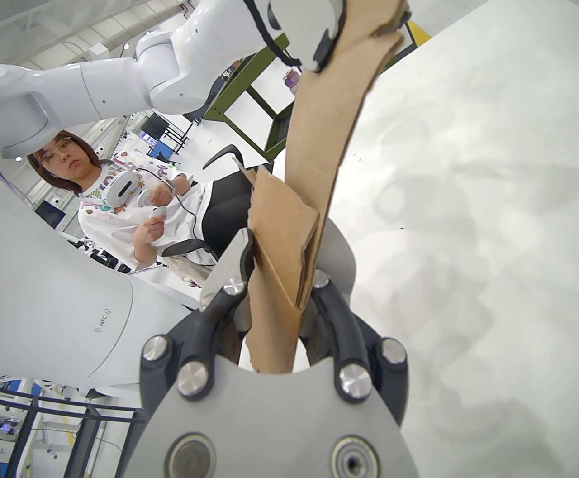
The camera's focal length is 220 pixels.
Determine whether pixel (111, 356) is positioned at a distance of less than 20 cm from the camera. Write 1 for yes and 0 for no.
0

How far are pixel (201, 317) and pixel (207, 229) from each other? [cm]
The distance is about 75.8 cm.

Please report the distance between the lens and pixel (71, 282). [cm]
I'd say 31.0 cm.

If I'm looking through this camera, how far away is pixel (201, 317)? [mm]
Somewhere near 71 mm.

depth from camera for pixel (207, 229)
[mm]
The depth is 783 mm.

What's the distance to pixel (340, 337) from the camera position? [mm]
65 mm from the camera.

